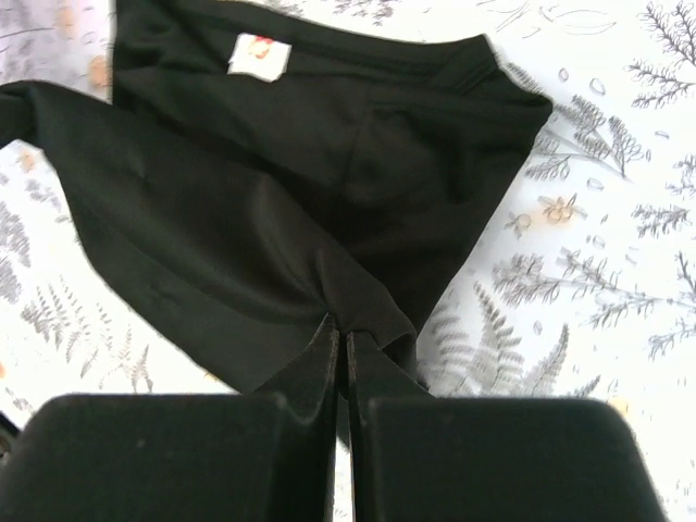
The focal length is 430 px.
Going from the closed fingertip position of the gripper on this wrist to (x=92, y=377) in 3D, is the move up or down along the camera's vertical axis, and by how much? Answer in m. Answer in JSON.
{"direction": "down", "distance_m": 0.075}

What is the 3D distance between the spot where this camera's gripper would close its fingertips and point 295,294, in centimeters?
2.1

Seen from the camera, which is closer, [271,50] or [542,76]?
[542,76]

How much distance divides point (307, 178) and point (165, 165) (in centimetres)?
6.3

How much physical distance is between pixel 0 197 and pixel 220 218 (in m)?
0.28

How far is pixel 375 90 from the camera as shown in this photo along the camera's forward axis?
0.609 ft

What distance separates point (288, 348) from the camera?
0.19 m

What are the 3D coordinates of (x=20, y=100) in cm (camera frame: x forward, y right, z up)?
(18.8, -14.6, 7.3)

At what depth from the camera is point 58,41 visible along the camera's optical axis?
26.2 cm

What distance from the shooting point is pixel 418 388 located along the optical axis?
8.2 centimetres

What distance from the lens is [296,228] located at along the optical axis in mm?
157

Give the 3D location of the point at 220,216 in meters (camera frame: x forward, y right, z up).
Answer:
(0.170, -0.051, 0.020)

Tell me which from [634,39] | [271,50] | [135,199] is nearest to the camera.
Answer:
[634,39]

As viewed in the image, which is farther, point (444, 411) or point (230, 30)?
point (230, 30)

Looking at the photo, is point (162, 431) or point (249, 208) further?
point (249, 208)

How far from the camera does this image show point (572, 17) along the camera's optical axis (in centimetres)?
15.7

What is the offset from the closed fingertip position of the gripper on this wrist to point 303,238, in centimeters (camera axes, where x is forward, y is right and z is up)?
(0.5, -1.5, 2.9)

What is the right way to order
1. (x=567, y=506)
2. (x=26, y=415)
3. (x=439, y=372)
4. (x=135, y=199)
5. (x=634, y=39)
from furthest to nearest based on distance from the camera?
1. (x=26, y=415)
2. (x=439, y=372)
3. (x=135, y=199)
4. (x=634, y=39)
5. (x=567, y=506)

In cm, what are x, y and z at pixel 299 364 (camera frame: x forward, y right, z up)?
(9.6, -1.1, -2.2)

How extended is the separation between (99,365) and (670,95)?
0.40 meters

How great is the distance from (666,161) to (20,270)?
44.2cm

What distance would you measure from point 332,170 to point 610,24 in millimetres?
121

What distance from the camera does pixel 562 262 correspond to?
0.18 meters

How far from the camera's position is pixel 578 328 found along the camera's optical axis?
0.619ft

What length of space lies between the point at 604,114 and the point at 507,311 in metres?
0.09

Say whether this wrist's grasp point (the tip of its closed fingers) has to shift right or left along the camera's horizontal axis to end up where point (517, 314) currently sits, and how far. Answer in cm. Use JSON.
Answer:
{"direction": "right", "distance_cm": 8.0}

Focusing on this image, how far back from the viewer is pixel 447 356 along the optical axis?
21.8 cm
